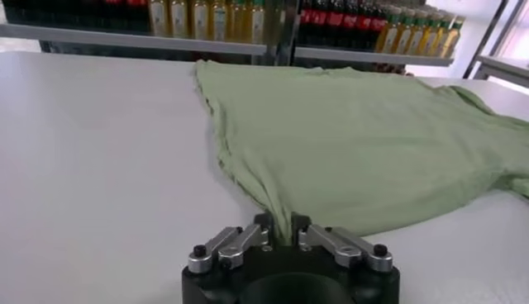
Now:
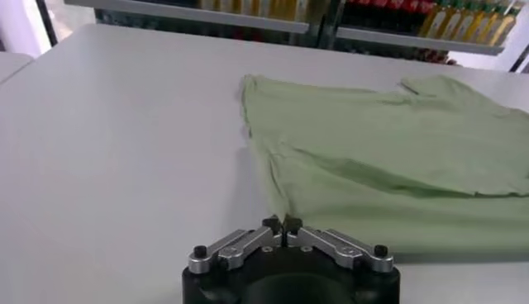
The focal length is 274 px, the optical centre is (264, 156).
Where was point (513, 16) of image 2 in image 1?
[457, 30]
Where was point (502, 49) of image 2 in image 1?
[452, 60]
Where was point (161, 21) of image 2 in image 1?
[114, 51]
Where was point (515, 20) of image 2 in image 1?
[459, 33]
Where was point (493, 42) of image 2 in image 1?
[443, 54]
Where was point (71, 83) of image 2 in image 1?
out of view
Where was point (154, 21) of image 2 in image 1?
[106, 51]
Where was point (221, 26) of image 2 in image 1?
[178, 53]
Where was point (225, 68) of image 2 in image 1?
[163, 91]
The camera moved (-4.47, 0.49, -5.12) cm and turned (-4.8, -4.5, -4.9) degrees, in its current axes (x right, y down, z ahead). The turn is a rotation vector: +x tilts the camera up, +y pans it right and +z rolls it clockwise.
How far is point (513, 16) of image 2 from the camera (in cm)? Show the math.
Same point in image 1: (457, 30)
Lens distortion: small
Without the rotation = (457, 30) rotated by (4.8, 4.5, 4.9) degrees = (513, 12)
Parallax in y = 12 - 16 = -4 px, too small to triangulate
Depth by eye ≈ 120.9 cm
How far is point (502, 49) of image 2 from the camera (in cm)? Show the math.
Same point in image 1: (452, 60)
Lens distortion: small
Without the rotation = (452, 60) rotated by (4.8, 4.5, 4.9) degrees = (502, 46)
Parallax in y = 46 - 49 = -3 px, too small to triangulate
Depth by eye ≈ 129.0 cm
